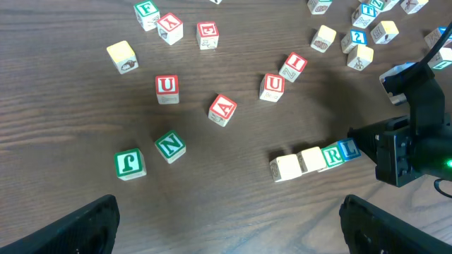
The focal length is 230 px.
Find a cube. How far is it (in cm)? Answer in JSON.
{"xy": [222, 109], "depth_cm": 31.5}
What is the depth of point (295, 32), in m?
0.434
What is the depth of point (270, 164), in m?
0.324
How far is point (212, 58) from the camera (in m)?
0.381
